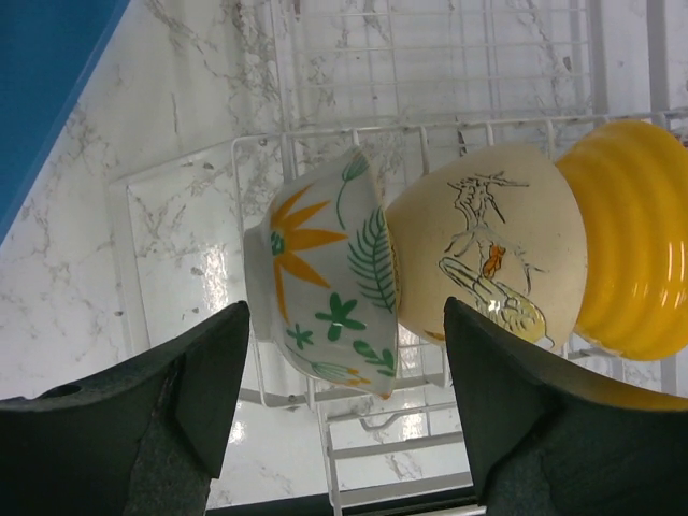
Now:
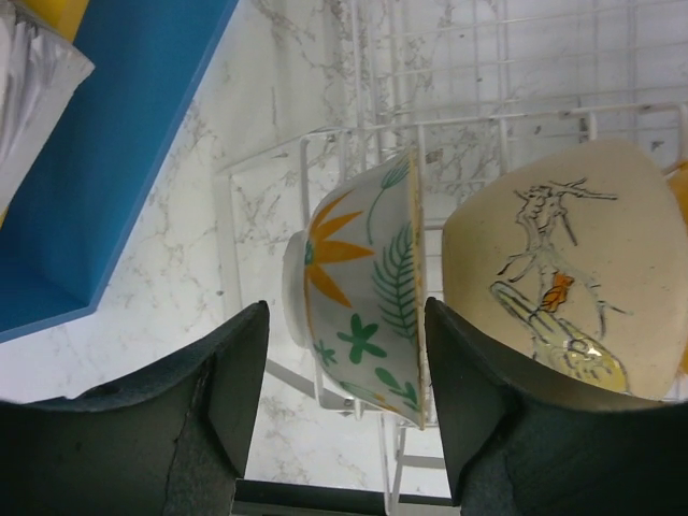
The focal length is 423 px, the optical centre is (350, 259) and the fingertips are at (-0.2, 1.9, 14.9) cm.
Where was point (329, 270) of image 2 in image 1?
[304, 255]
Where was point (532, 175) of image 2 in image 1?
[460, 170]
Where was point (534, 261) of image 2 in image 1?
[474, 238]
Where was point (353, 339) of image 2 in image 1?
[331, 317]
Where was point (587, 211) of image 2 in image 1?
[509, 196]
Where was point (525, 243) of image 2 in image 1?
[464, 223]
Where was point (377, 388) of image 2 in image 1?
[353, 362]
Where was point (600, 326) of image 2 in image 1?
[527, 284]
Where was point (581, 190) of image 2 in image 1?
[501, 180]
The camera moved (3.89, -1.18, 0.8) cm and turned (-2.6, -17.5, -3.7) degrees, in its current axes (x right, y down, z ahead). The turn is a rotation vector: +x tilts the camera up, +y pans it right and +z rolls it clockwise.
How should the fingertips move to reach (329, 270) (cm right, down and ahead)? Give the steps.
Match in image 1: (304, 255)
Lens distortion: small
Corrected for the turn = (304, 255) rotated by (2.6, 17.5, 3.7) degrees = (435, 237)
Shift in x = 435 - 329 = 106 px
Pixels from centre = 435 - 350 = 85 px
Depth = (focal length · move right - pixels from centre · move ahead) / shift = (423 · 3.89 - 85 · 0.8) / 106 = (1645.47 - 68) / 106 = 1577.47 / 106 = 14.9 cm
Right of the camera = (x - centre x) · depth / focal length = (329 - 350) · 14.9 / 423 = -0.7 cm
Down from the camera = (y - centre y) · depth / focal length = (270 - 259) · 14.9 / 423 = 0.4 cm
Offset = (right, down, depth) - fingertips = (-0.7, 0.4, 14.9) - (-0.2, 1.9, 14.9) = (-0.5, -1.5, 0.0) cm
Between the fingers? maybe
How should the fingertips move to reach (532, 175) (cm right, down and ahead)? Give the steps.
Match in image 1: (460, 170)
Lens distortion: small
Corrected for the turn = (460, 170) rotated by (2.6, 17.5, 3.7) degrees = (625, 148)
Shift in x = 625 - 532 = 93 px
Pixels from centre = 625 - 350 = 275 px
Depth = (focal length · move right - pixels from centre · move ahead) / shift = (423 · 3.89 - 275 · 0.8) / 93 = (1645.47 - 220) / 93 = 1425.47 / 93 = 15.3 cm
Right of the camera = (x - centre x) · depth / focal length = (532 - 350) · 15.3 / 423 = 6.6 cm
Down from the camera = (y - centre y) · depth / focal length = (175 - 259) · 15.3 / 423 = -3.0 cm
Offset = (right, down, depth) - fingertips = (6.6, -3.0, 15.3) - (-0.2, 1.9, 14.9) = (6.8, -4.9, 0.4) cm
Between the fingers? no
